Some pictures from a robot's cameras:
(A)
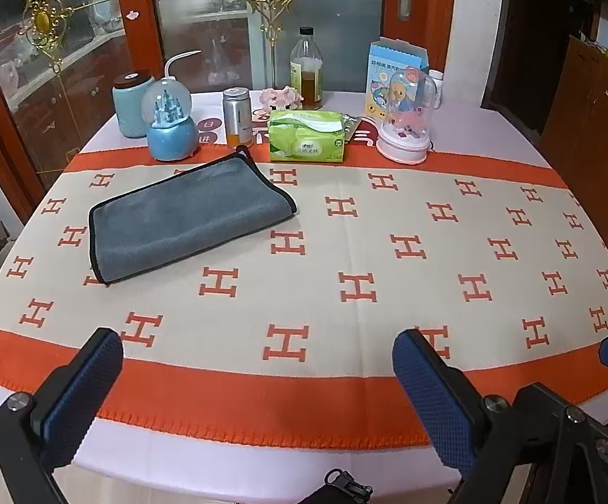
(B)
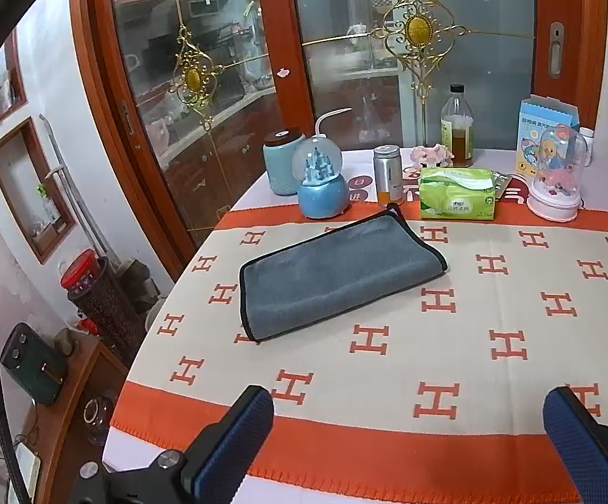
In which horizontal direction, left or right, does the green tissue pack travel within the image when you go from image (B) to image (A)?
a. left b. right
a
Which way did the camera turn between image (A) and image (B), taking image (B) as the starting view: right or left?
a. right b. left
a
